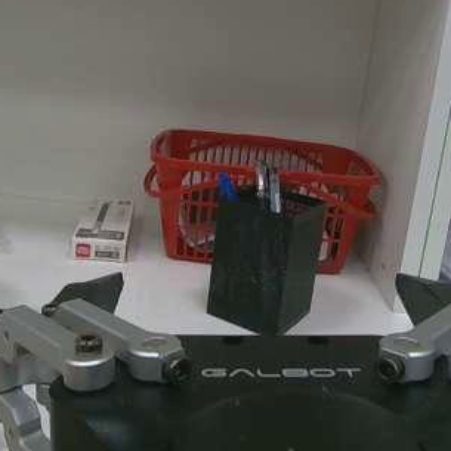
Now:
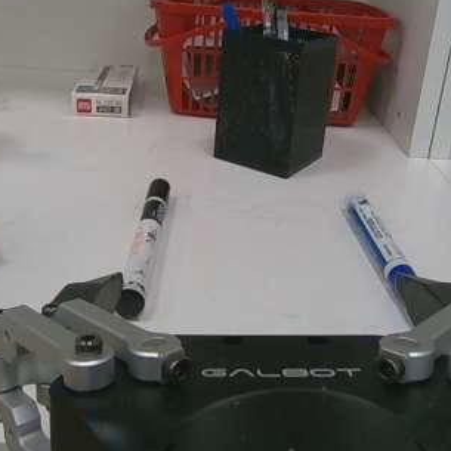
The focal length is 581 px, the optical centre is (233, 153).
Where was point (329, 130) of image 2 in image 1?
[317, 279]
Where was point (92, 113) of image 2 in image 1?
[91, 257]
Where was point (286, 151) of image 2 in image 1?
[276, 311]
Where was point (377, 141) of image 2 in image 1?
[364, 292]
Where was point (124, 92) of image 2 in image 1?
[122, 237]
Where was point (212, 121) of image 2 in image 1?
[206, 269]
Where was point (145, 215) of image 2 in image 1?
hidden
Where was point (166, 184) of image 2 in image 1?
hidden
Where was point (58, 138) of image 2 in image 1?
[58, 288]
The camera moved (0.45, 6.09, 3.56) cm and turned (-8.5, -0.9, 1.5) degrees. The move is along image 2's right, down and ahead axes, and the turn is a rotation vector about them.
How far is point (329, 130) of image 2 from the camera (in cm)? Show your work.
In image 1: (317, 279)
Lens distortion: small
With the camera's turn undone = (317, 279) rotated by (8.5, 0.9, -1.5) degrees = (327, 189)
Disparity in y = 189 - 130 = 59 px
Pixels from centre = 189 - 153 = 36 px
Depth = (focal length × move down - pixels from centre × move ahead) / disparity = (581 × 6.09 - 36 × 3.56) / 59 = (3538.29 - 128.16) / 59 = 3410.13 / 59 = 57.8 cm
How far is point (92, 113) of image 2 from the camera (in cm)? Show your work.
In image 1: (91, 257)
Lens distortion: small
With the camera's turn undone = (91, 257) rotated by (8.5, 0.9, -1.5) degrees = (104, 173)
Disparity in y = 173 - 113 = 60 px
Pixels from centre = 173 - 153 = 20 px
Depth = (focal length × move down - pixels from centre × move ahead) / disparity = (581 × 6.09 - 20 × 3.56) / 60 = (3538.29 - 71.2) / 60 = 3467.09 / 60 = 57.8 cm
